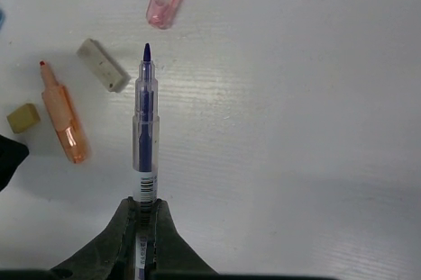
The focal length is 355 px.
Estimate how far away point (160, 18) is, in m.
0.316
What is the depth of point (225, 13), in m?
0.302
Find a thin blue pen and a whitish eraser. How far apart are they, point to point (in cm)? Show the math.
Thin blue pen: pixel (145, 129), depth ≈ 12.1 cm
Whitish eraser: pixel (103, 65), depth ≈ 34.0 cm
Offset across the image ≈ 9.6 cm
Depth offset = 34.0 - 12.1 = 21.9 cm
Straight-line distance = √(offset across the image² + depth offset²) = √(9.6² + 21.9²) = 23.9 cm
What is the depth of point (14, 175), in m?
0.412
